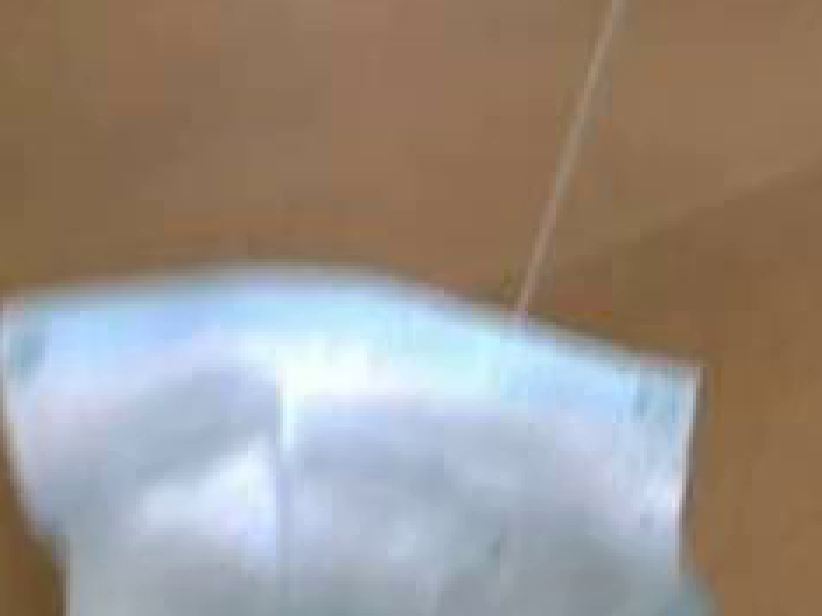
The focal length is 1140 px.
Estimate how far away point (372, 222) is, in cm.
33.3
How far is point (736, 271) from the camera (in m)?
0.32
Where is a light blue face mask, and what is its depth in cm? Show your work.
Location: (327, 495)
Endpoints: (28, 514), (682, 483)
Span in pixels = √((682 - 28)² + (514 - 483)²) = 655 px
Real span ≈ 15.4 cm
Distance from the camera = focal length · real span / span in pixels = 1140 · 15.4 / 655 = 26.8 cm
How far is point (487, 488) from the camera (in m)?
0.27
